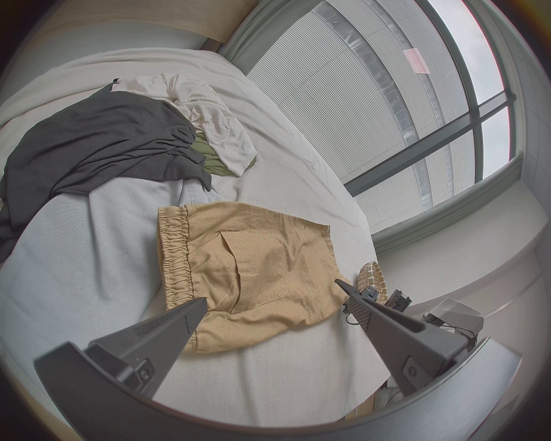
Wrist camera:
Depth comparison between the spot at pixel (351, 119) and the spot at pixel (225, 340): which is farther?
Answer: The spot at pixel (351, 119).
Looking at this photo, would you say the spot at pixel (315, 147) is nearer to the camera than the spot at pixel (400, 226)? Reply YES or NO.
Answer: YES.
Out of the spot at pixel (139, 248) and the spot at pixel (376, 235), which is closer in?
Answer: The spot at pixel (139, 248).
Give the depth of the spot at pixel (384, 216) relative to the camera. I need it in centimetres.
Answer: 149.0 centimetres.
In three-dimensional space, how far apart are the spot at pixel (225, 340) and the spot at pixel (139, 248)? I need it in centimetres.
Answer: 14.0 centimetres.
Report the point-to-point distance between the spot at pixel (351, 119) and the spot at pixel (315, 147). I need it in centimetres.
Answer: 37.1 centimetres.
